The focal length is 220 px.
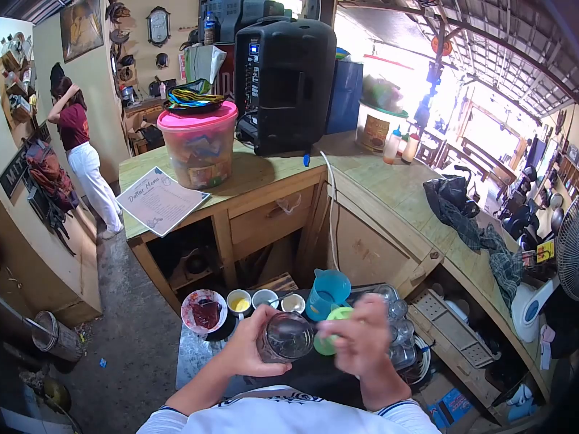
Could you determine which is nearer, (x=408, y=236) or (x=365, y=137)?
(x=408, y=236)

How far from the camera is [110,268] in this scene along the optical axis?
1.516m

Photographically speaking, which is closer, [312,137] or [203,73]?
[312,137]

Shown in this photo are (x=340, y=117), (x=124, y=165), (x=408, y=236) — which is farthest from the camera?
(x=340, y=117)

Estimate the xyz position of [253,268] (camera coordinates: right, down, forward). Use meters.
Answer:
(-0.176, 0.258, 1.079)

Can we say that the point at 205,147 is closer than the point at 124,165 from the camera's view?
Yes

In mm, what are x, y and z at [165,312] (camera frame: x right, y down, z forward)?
(-905, 717, 1360)

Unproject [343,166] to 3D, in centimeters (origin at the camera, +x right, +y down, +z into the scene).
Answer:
(22.3, -20.7, 88.6)

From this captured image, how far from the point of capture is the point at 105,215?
1.638 meters

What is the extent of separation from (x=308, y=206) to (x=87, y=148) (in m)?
1.853

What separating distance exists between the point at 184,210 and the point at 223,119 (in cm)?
29.2

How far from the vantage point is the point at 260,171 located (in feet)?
2.617

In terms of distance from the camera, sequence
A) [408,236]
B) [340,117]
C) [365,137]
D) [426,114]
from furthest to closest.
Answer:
[426,114] > [340,117] > [365,137] > [408,236]

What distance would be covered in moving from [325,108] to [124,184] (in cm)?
85.6

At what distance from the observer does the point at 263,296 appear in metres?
0.752

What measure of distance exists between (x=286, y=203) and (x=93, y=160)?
170.4 cm

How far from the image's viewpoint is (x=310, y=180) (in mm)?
901

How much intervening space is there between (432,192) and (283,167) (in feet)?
2.062

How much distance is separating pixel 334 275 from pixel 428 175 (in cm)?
73.5

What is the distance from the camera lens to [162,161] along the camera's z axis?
0.818 m

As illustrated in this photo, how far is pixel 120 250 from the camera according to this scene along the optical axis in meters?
1.664

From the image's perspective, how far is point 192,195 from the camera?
0.663 m

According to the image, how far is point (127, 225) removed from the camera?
547 millimetres
